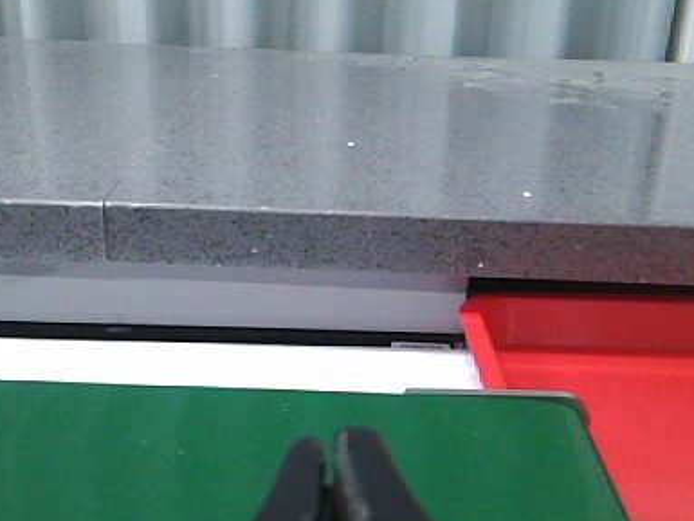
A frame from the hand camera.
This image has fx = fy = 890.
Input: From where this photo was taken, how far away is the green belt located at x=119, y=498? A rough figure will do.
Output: That's 12 in.
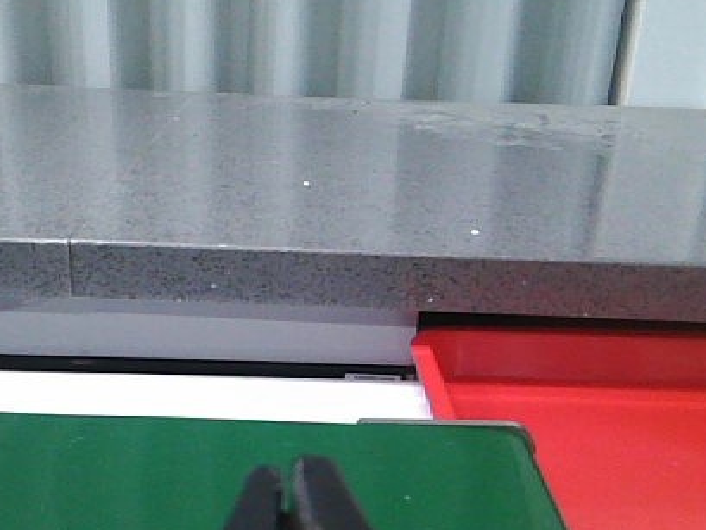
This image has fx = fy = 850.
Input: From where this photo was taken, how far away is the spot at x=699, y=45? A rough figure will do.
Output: That's 40 in.
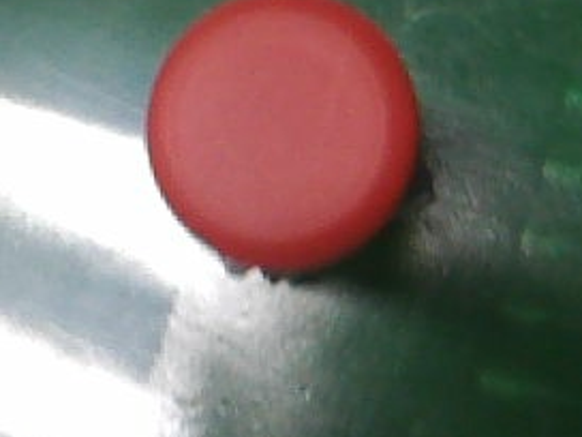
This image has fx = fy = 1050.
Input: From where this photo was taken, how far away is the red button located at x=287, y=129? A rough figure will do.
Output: That's 6 in.
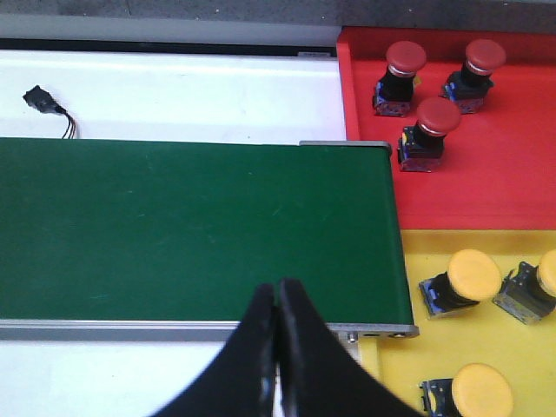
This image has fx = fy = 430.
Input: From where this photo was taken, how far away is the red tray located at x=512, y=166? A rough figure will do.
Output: That's 17 in.
